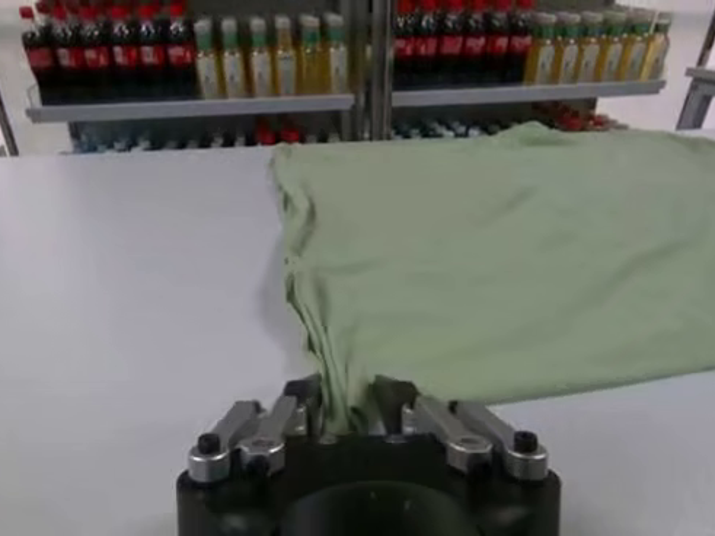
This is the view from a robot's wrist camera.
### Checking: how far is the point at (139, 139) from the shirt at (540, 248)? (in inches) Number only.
55.4

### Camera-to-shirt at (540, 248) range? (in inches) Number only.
15.1

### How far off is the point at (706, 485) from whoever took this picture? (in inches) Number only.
8.0

